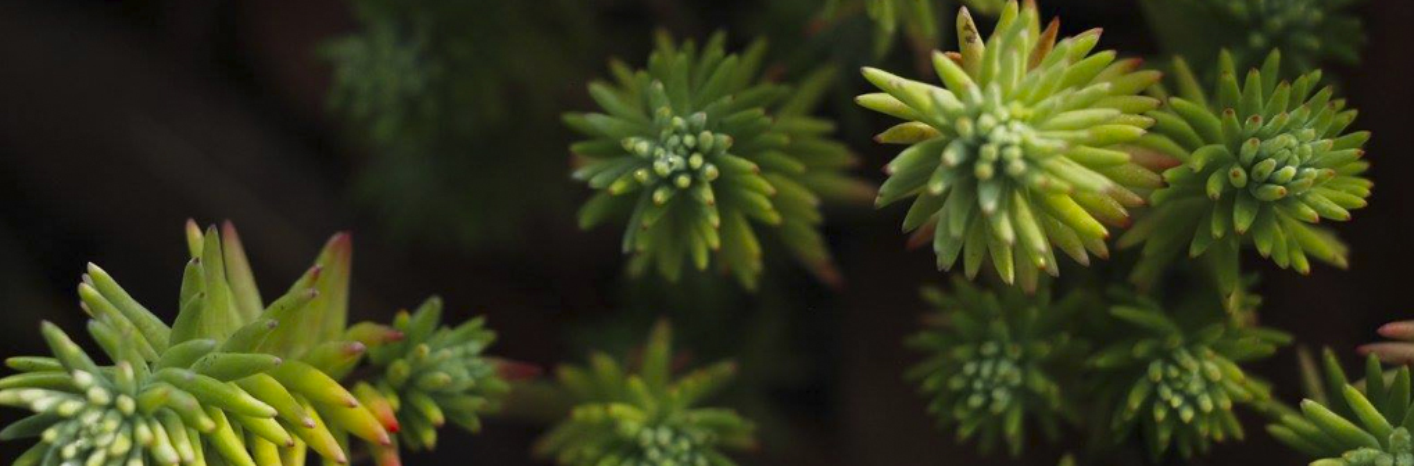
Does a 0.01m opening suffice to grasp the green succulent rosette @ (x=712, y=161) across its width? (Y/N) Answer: N.
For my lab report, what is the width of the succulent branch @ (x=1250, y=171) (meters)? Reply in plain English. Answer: Around 0.026m, I'd say.
